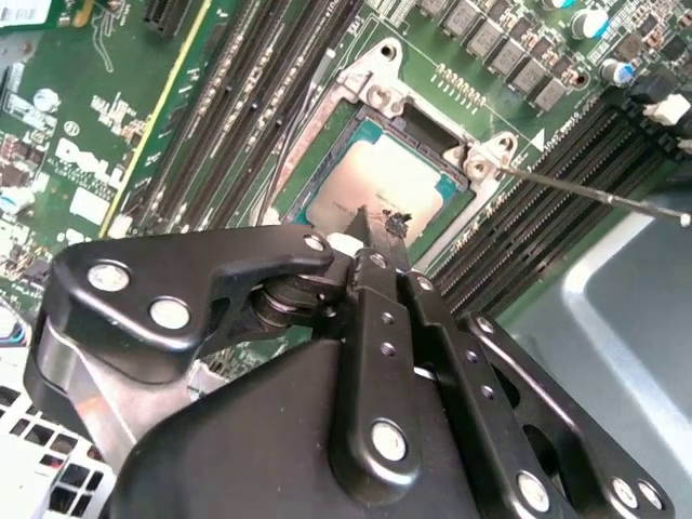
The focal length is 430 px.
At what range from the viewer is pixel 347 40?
144mm

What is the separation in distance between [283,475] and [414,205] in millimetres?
125

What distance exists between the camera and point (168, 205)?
16.9cm

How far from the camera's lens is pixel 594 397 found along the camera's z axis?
0.493 ft

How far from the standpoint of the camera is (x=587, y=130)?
0.513 feet

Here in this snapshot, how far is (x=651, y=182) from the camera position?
16.9cm

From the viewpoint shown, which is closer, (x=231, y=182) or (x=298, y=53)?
(x=298, y=53)

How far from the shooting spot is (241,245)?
96mm

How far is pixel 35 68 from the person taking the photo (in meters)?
0.15

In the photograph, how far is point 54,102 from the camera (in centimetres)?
15.4

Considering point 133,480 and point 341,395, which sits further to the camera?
point 341,395

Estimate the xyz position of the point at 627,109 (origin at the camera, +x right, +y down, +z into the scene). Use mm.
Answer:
(95, -49, 142)

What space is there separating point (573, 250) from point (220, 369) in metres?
0.17

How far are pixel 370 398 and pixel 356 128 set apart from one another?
11.2cm

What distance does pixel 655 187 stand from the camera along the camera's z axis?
170 millimetres

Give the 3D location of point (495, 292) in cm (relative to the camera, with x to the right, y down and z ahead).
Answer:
(6.9, 1.6, 19.3)

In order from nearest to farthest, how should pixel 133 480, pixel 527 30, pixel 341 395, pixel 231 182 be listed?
pixel 133 480
pixel 341 395
pixel 527 30
pixel 231 182

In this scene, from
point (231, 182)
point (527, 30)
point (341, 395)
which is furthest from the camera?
point (231, 182)

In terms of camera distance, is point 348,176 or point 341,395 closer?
point 341,395

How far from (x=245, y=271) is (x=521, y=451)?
0.205ft

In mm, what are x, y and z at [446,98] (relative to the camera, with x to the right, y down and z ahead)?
(37, -57, 154)
